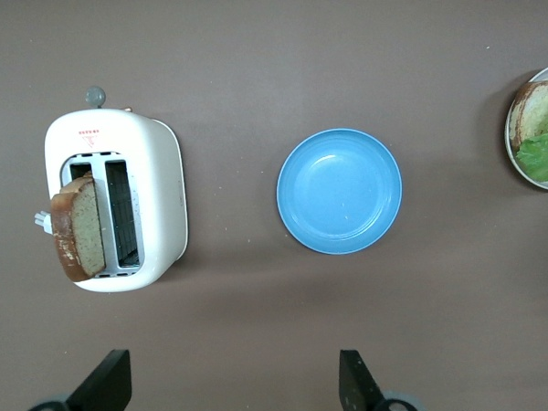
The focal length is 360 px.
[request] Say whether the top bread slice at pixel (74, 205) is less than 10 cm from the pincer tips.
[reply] no
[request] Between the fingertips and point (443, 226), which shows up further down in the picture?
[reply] the fingertips
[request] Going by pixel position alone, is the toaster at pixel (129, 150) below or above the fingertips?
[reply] above
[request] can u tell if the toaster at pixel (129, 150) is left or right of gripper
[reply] left
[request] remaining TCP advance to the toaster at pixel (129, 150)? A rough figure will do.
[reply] about 0.26 m
